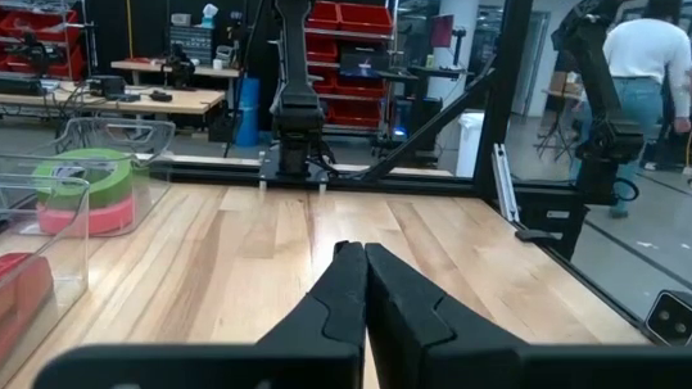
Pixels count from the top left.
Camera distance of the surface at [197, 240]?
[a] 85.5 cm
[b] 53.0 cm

b

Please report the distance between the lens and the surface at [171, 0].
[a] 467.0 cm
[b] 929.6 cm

a

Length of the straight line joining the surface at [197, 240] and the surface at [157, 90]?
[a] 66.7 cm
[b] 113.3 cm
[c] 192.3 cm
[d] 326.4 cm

c

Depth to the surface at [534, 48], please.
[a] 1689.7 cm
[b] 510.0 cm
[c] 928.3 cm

b

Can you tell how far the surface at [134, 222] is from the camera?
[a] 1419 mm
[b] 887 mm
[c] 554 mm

c

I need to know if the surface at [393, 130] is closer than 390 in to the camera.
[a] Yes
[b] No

a

